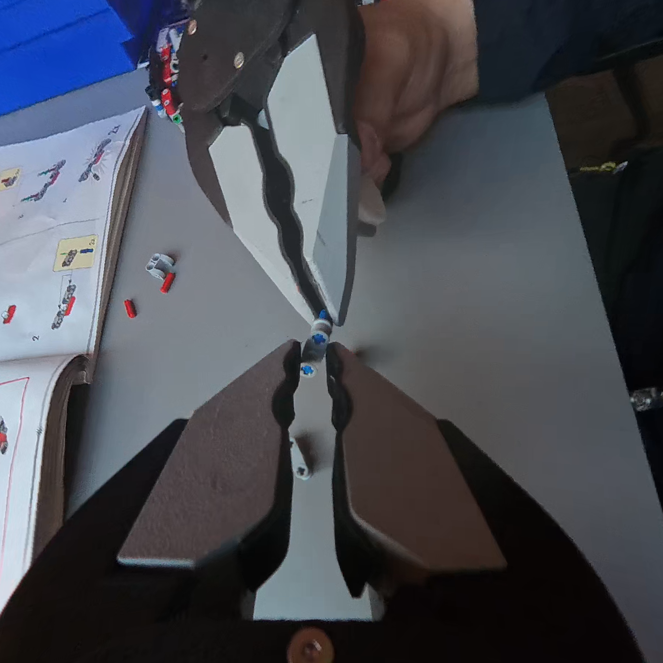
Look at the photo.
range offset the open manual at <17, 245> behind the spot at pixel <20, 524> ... 130 mm
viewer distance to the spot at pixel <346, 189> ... 149 mm
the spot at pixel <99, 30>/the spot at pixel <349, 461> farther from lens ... the spot at pixel <99, 30>
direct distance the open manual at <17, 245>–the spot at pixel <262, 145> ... 288 mm
